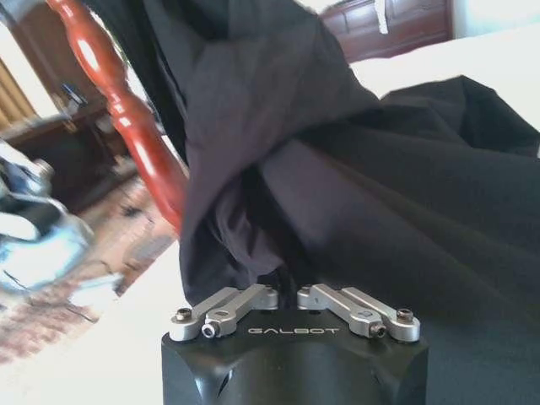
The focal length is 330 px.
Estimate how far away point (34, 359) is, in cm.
141.5
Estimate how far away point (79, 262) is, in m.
2.095
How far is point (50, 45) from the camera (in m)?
3.983
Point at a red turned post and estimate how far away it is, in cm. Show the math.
Pixel: (127, 118)
Edge pixels: (111, 117), (141, 101)
Size in the image = sqrt((141 - 111)^2 + (117 - 101)^2) = 34 px
Physical size ≈ 7.2 cm
Depth = focal length * physical size / size in the image = 330 * 7.2 / 34 = 69.9 cm
